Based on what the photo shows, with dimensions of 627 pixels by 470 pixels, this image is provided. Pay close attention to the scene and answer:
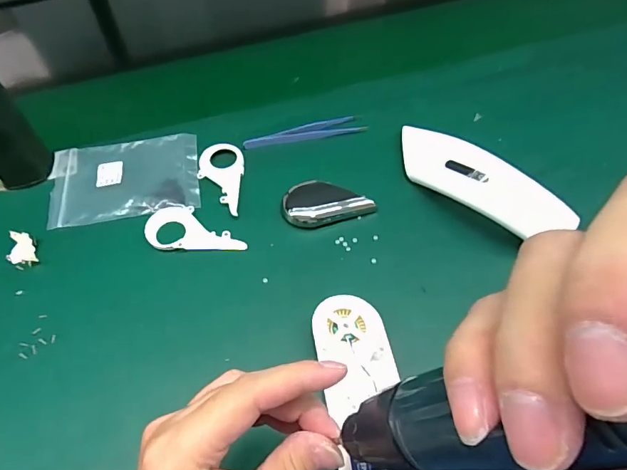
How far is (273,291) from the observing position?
35.9 cm

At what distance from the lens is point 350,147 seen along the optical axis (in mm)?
452

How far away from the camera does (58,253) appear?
37.7cm

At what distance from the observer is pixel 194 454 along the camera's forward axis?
16.9cm

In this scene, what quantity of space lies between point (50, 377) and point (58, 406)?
0.078ft

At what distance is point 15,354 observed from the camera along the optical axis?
0.320 metres

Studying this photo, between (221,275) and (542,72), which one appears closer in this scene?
(221,275)

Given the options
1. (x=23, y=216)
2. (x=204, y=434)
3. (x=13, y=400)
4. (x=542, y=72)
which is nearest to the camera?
(x=204, y=434)

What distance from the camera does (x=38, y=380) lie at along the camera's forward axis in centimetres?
31.2

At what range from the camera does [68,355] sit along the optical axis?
1.057 ft

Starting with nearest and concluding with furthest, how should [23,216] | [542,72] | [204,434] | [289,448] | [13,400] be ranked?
[204,434], [289,448], [13,400], [23,216], [542,72]

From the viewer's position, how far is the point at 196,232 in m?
0.386

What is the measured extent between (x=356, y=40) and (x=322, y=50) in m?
0.048

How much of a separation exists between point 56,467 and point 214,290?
16.8 cm

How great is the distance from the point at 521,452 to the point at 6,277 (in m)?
0.417

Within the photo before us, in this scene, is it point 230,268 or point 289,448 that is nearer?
point 289,448

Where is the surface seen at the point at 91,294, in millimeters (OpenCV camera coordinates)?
(-193, 51, 352)

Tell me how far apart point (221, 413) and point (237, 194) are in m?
0.262

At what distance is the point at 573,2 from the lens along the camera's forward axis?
684 mm

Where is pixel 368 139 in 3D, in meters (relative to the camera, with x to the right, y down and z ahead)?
(0.053, -0.099, 0.457)

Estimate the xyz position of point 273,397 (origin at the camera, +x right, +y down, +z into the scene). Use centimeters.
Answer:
(-1.8, 7.1, 18.5)

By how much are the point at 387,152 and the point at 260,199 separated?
13.7 centimetres
